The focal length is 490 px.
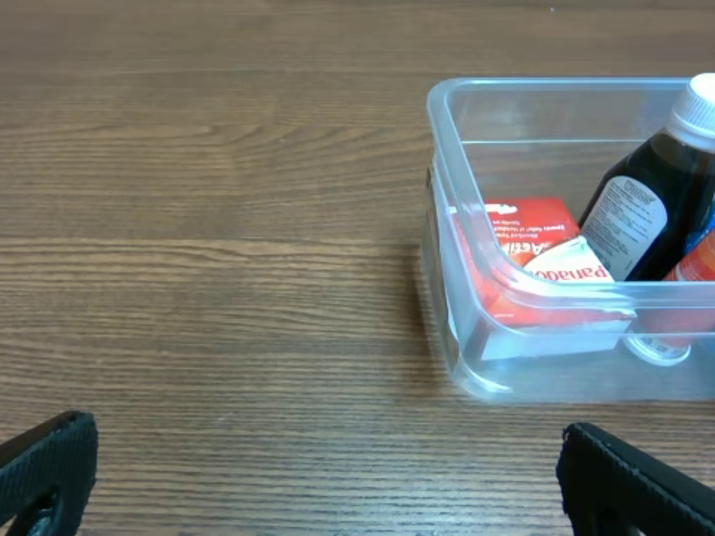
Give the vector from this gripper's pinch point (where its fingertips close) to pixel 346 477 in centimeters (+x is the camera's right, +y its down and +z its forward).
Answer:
(0.2, 5.6, 11.2)

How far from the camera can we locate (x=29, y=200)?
0.30 meters

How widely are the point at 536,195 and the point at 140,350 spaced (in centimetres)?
23.8

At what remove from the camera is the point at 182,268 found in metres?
0.27

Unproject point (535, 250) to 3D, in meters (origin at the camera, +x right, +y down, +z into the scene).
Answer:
(0.092, -0.009, 0.258)

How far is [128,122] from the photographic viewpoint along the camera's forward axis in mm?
364

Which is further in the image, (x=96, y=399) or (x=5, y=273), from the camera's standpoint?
(x=5, y=273)

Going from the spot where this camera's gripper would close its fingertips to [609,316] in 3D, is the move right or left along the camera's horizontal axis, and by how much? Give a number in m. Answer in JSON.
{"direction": "right", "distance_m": 0.091}

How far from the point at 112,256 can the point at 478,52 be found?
0.39m

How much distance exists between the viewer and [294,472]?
0.21 meters

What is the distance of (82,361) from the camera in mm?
231

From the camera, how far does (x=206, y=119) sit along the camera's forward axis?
14.71 inches

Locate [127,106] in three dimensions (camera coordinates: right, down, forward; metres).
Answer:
(-0.187, -0.131, 0.379)

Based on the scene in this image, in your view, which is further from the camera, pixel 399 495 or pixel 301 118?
pixel 301 118

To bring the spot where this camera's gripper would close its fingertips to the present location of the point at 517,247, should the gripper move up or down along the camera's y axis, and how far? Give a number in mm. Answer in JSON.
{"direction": "up", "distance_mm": 44}

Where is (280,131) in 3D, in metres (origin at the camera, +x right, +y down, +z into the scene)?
(-0.059, -0.104, 0.368)

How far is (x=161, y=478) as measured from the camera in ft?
0.65

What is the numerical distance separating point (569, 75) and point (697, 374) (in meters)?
0.33

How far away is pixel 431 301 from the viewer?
0.27 m

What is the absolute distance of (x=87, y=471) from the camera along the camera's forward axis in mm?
90

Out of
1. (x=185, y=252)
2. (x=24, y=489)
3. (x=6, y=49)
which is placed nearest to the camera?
(x=24, y=489)

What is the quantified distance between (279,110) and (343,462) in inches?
11.11

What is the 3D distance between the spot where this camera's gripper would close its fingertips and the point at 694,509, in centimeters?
5.9

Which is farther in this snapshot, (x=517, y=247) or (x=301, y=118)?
(x=301, y=118)

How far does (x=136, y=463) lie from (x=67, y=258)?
137 mm

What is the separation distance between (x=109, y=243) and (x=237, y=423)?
0.14 metres

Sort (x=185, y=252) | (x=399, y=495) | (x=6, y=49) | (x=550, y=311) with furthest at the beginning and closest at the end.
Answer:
1. (x=6, y=49)
2. (x=185, y=252)
3. (x=399, y=495)
4. (x=550, y=311)
